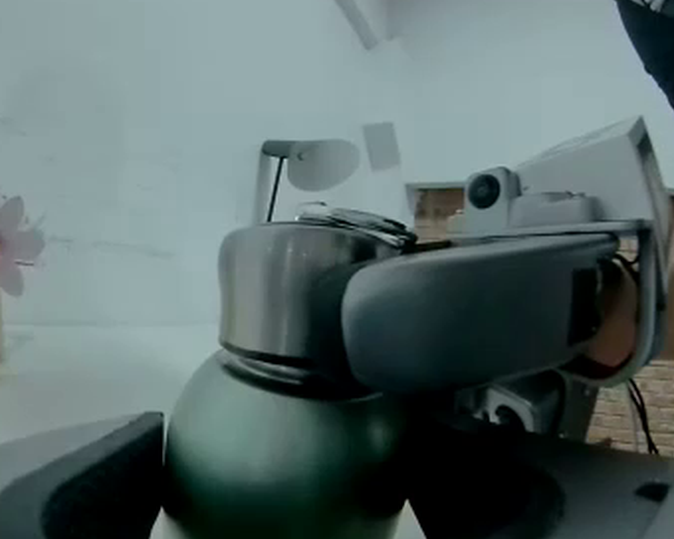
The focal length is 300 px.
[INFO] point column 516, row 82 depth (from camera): 124.0 cm
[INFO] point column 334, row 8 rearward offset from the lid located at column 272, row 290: 97.8 cm
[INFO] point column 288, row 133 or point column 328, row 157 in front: point column 328, row 157
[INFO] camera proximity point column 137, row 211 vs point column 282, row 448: point column 282, row 448
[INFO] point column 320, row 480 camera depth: 7.8 cm
